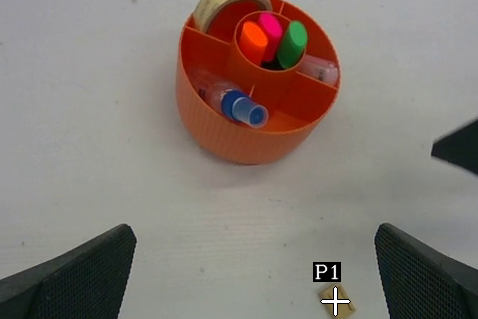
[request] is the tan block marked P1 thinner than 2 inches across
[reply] yes
